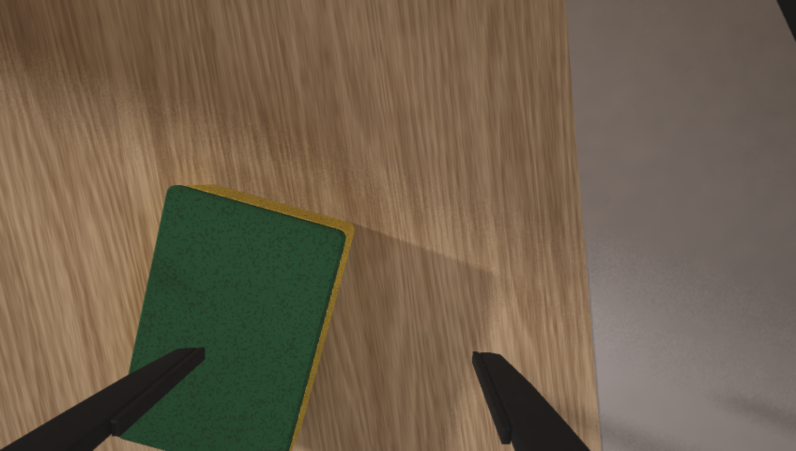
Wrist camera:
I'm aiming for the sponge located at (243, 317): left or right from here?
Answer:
left
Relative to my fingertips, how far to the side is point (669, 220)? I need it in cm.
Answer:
right by 14.3
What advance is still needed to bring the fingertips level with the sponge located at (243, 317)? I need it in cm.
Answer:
2.7
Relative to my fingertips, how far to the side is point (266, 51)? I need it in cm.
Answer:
left by 4.0
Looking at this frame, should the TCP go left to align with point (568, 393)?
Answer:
no
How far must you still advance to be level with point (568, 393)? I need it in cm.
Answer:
6.0
